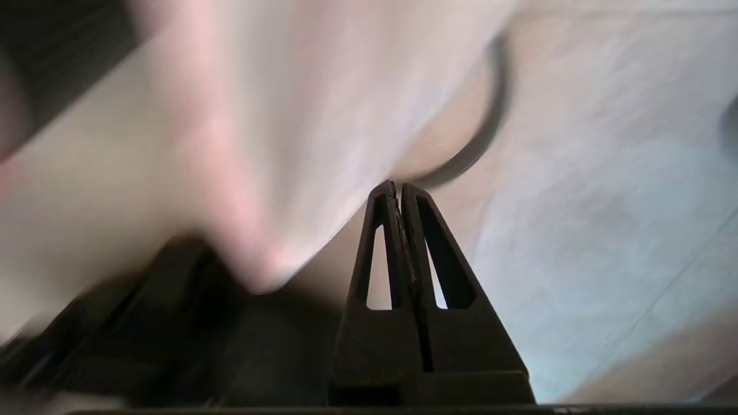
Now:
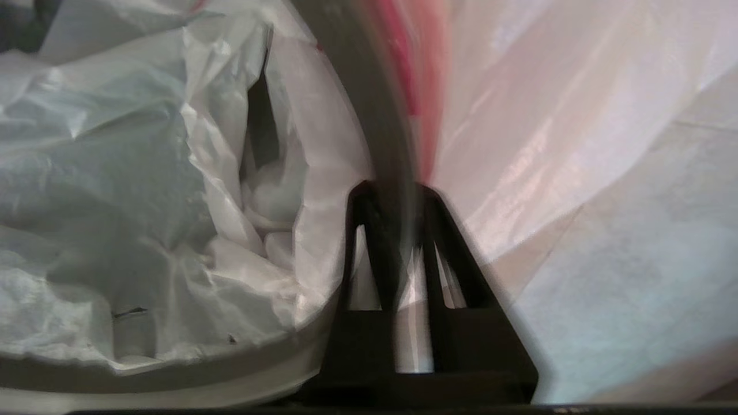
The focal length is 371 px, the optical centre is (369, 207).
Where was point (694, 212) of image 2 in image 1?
[647, 131]
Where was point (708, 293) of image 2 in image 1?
[704, 233]
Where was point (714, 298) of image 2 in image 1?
[715, 240]
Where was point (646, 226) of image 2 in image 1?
[593, 154]
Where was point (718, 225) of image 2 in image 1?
[683, 143]
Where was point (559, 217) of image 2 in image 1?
[483, 154]
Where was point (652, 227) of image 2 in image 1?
[601, 155]
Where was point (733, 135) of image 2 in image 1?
[657, 21]
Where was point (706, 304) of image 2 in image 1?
[706, 248]
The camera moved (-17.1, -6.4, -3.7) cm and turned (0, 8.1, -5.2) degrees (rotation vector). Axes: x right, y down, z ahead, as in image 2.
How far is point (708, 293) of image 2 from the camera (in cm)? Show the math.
Match in image 1: (704, 233)
Lens distortion: small
Without the rotation = (704, 233) rotated by (0, -8.1, 5.2) degrees = (616, 255)
Disparity in x = 616 - 708 = -92 px
Pixels from centre = 616 - 369 = 247 px
Depth = (focal length * move right - pixels from centre * move ahead) / disparity = (371 * (-17.1) - 247 * (-3.7)) / (-92) = (-6344.1 - (-913.9)) / (-92) = -5430.2 / (-92) = 59.0 cm
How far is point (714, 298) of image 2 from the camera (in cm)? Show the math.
Match in image 1: (715, 240)
Lens distortion: too large to triangulate
Depth by eye ≈ 58.7 cm
